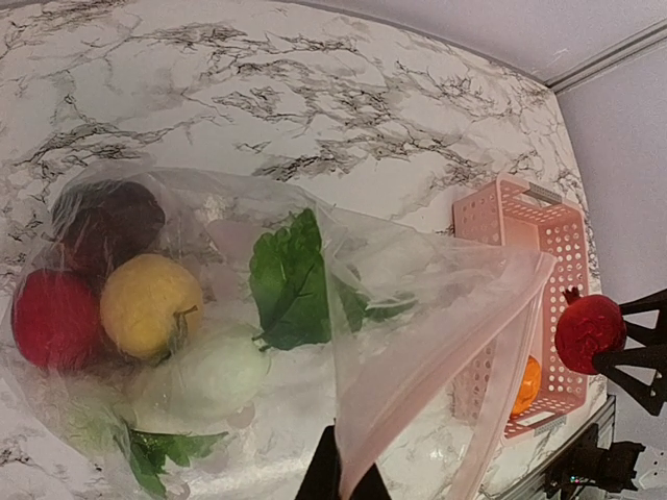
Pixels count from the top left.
[INFO] distant one of the spot at (69, 132), the spot at (453, 51): the spot at (453, 51)
[INFO] depth to the spot at (544, 314): 18.4 inches
[INFO] the spot at (606, 357) distance from viewpoint: 9.0 inches
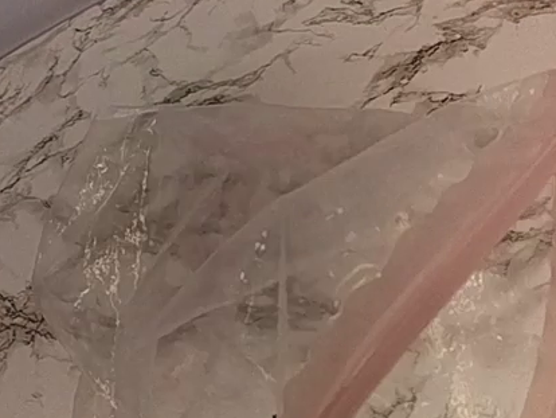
[INFO] distant one of the spot at (511, 333), the spot at (218, 112): the spot at (218, 112)
[INFO] depth to the spot at (77, 137): 16.2 inches
[INFO] the spot at (196, 393) distance from viewpoint: 11.6 inches
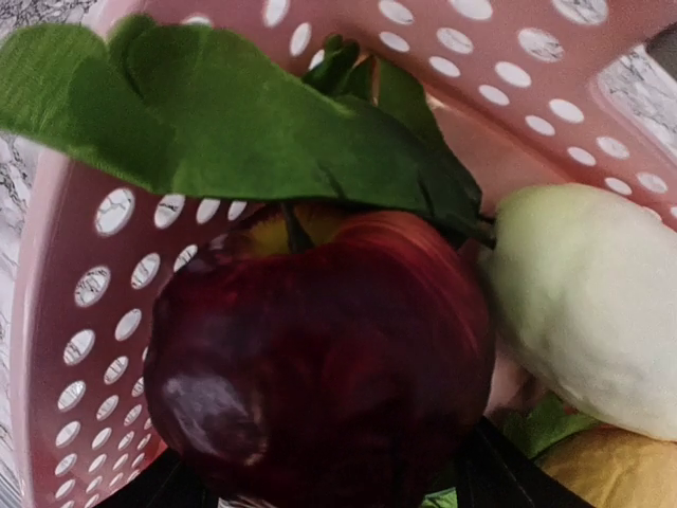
[INFO] distant one of the spot at (607, 199), the spot at (102, 128): the spot at (607, 199)
[INFO] depth to the spot at (245, 477): 2.1 inches
[INFO] the spot at (596, 125) distance from viewpoint: 2.4 inches
